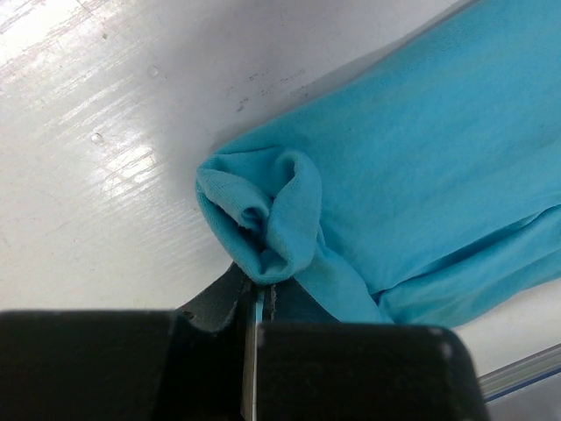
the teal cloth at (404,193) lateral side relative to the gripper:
right
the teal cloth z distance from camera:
6.2 inches
